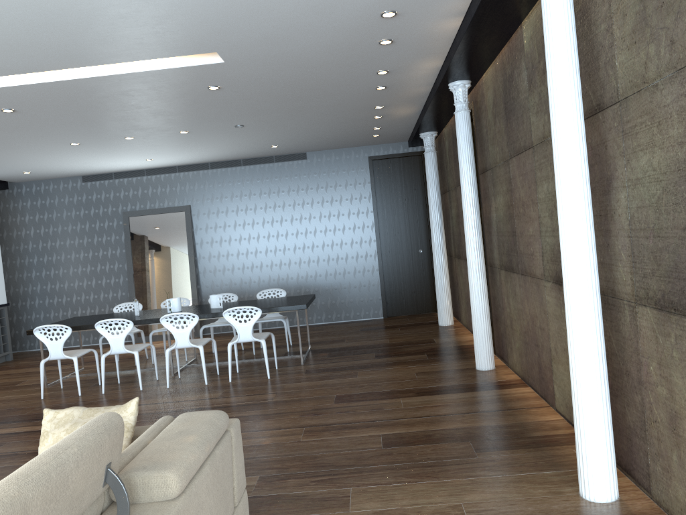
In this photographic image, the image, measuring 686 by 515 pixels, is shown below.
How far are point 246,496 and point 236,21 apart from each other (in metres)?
3.00

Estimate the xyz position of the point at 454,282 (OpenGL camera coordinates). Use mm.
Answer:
(1743, -393, -9283)

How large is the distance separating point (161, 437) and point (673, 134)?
2.50 m

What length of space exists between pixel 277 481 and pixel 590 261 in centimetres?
227

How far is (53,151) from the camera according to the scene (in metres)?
7.96

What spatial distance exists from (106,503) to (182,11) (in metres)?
2.93

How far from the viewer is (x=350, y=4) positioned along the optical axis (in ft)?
12.9

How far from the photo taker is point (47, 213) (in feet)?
34.4

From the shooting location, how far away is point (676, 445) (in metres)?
2.70

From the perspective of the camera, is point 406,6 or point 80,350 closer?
point 406,6

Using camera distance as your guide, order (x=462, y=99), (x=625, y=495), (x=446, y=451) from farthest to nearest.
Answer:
(x=462, y=99), (x=446, y=451), (x=625, y=495)

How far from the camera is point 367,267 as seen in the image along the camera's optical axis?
10326mm

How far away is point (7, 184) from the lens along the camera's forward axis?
34.4 ft

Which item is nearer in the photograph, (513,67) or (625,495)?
(625,495)

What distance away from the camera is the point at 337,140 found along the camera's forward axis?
937 centimetres

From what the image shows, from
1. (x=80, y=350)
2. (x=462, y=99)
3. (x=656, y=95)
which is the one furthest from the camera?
(x=80, y=350)

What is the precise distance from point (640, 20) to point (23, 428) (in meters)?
5.79

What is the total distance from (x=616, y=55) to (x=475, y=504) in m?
2.39

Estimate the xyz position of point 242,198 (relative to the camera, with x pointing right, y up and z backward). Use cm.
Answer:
(-175, 103, -1036)

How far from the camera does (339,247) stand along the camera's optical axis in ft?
33.9

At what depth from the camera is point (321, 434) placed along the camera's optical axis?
14.8 feet

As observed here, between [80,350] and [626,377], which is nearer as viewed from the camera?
[626,377]

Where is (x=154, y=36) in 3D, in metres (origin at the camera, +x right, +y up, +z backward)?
(-1.32, 1.54, -4.15)
